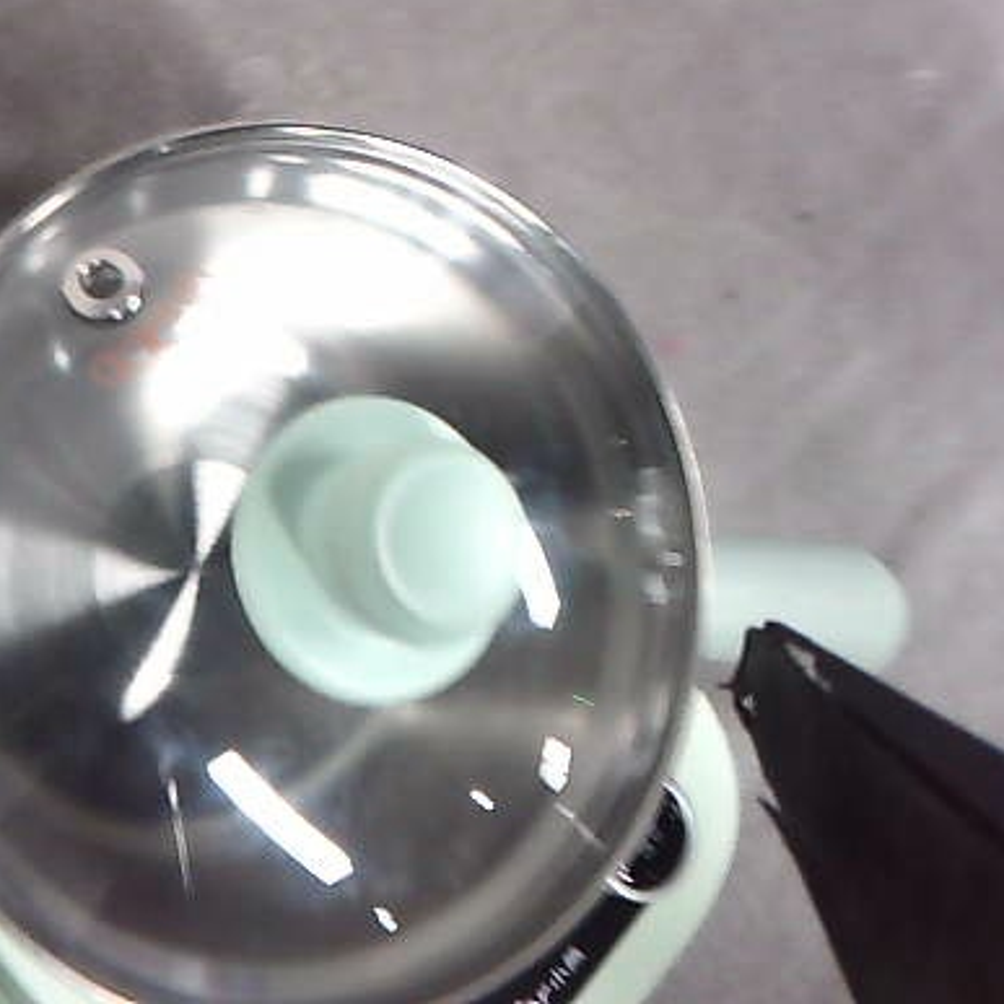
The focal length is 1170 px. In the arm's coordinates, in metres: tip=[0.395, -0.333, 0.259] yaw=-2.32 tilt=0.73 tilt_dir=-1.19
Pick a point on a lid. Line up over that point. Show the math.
Lid: at (286, 564)
Spot straight below the gripper: (184, 690)
Offset right in the picture: about 0.011 m
Offset up in the picture: about 0.018 m
Picture right, in the arm's axes = (cos(yaw), sin(yaw)) = (cos(-2.32), sin(-2.32)) = (-0.681, -0.732)
Picture up, in the arm's axes = (-sin(yaw), cos(yaw)) = (0.732, -0.681)
Move = offset right * picture right + offset up * picture up = 0.011 * (-0.681, -0.732) + 0.018 * (0.732, -0.681) = (0.006, -0.020) m
Target = tip + move = (0.395, -0.333) + (0.006, -0.020) = (0.401, -0.353) m
Length of the move = sqrt(0.006^2 + (-0.020)^2) = 0.021 m
Already lined up (within 0.02 m)? 0.021 >= 0.02, so no
